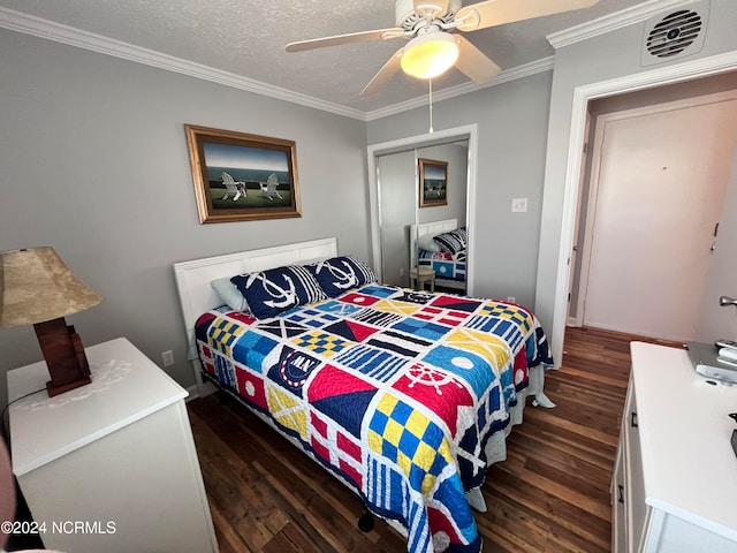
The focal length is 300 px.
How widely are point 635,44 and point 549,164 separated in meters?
0.75

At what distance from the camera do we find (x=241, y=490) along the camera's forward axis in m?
1.57

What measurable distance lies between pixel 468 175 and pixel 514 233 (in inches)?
27.2

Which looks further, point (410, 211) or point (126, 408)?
point (410, 211)

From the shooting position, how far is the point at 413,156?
3385 millimetres

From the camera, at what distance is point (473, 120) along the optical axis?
272 cm

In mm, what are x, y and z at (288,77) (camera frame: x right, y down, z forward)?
(-628, -1559, 2371)

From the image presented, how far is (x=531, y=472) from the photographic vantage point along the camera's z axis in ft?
5.19

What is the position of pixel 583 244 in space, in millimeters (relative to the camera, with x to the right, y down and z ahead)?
(2249, -332, 3164)

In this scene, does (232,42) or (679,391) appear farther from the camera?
(232,42)

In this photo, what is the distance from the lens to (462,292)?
10.7 feet

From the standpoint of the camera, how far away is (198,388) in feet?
7.75

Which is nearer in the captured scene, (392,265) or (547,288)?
(547,288)

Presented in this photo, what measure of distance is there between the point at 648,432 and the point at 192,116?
2.89m

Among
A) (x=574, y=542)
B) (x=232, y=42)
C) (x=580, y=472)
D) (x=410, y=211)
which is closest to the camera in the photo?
(x=574, y=542)

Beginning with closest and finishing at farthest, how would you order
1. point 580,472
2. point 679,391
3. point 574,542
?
point 679,391 < point 574,542 < point 580,472

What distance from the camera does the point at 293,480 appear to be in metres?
1.60

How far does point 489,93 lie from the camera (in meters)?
2.60

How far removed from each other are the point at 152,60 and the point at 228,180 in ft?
2.69

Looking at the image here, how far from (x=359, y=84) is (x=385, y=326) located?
2066 millimetres

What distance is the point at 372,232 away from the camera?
12.1ft

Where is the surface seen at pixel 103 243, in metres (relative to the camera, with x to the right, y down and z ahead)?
(-1.63, -0.20, 1.86)

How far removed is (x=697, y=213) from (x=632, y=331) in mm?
1192
